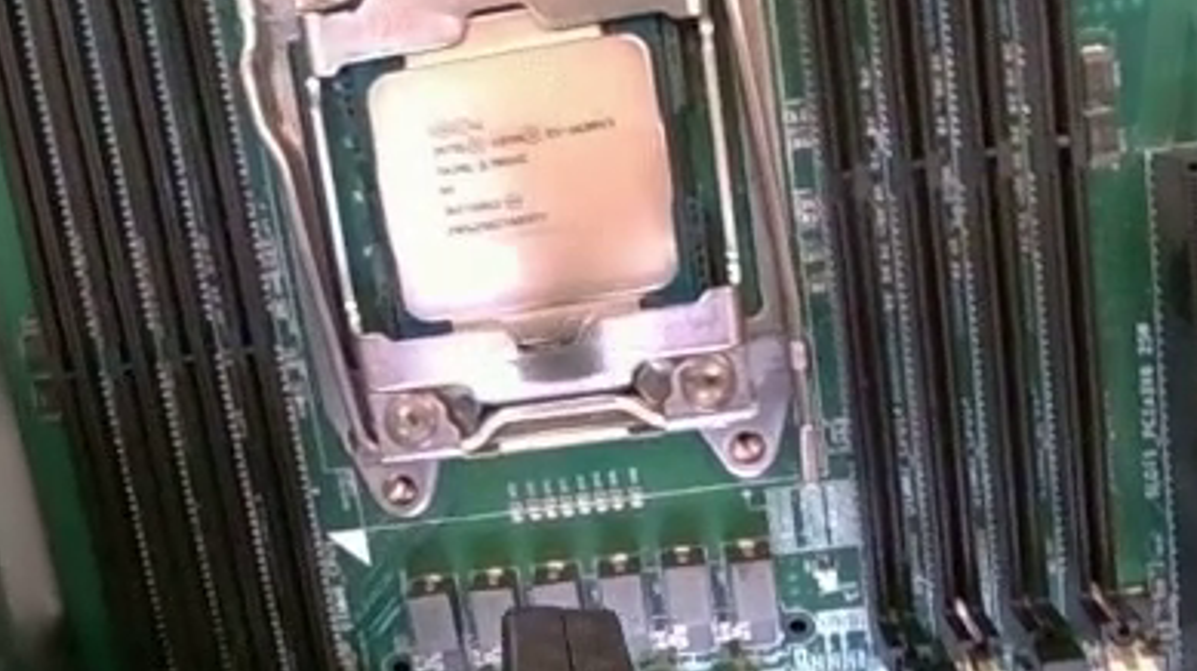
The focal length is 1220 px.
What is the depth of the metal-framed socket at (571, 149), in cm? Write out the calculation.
Real size: about 7.5 cm
Endpoints: (278, 183), (773, 126)
Size in the image = sqrt((773 - 278)^2 + (183 - 126)^2) = 498 px
Distance from the camera = focal length * real size / size in the image = 1220 * 7.5 / 498 = 18.4 cm
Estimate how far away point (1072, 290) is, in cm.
17.8
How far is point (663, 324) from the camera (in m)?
0.182
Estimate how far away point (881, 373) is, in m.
0.183
